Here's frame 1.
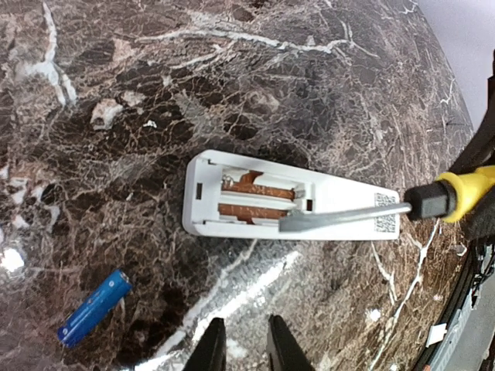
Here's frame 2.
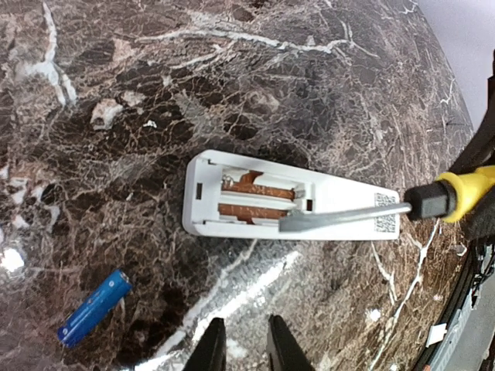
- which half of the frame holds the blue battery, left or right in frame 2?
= left
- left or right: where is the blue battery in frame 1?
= left
